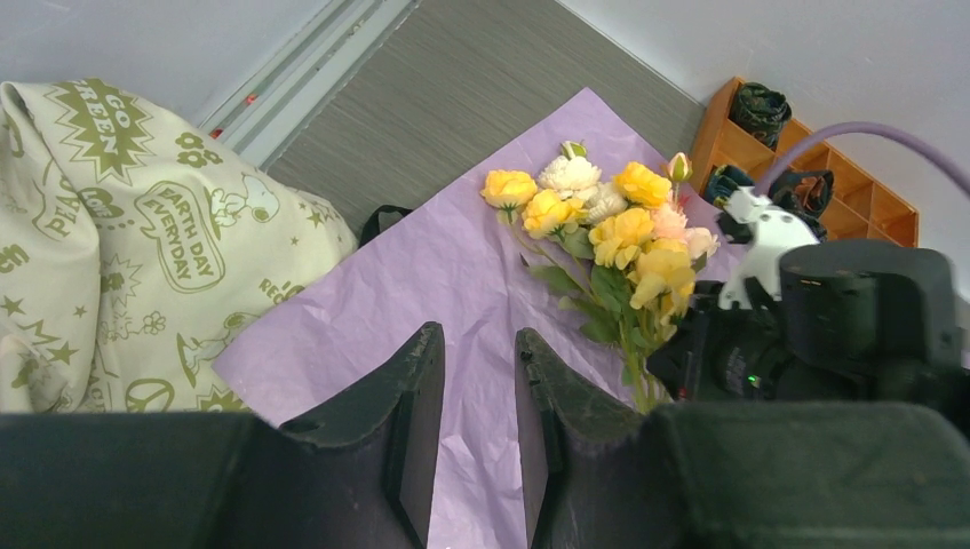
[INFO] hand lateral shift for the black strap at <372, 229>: Left 10 centimetres.
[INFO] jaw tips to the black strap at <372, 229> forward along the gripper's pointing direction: 23 centimetres.
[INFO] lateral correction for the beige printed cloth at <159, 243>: Left.
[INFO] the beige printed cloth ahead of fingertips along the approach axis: 13 centimetres.
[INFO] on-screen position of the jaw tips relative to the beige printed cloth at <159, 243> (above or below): Below.
